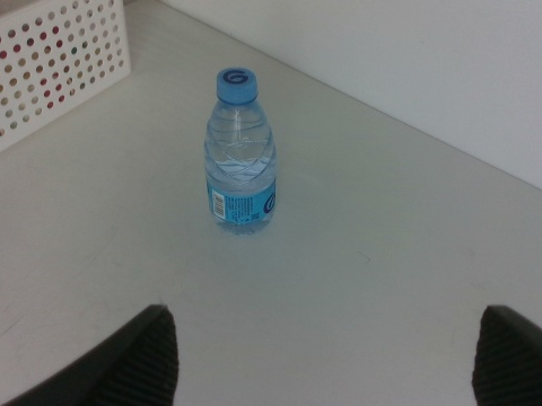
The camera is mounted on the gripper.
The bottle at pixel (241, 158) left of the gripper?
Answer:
Yes
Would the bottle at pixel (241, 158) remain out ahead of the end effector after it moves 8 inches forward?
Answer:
Yes
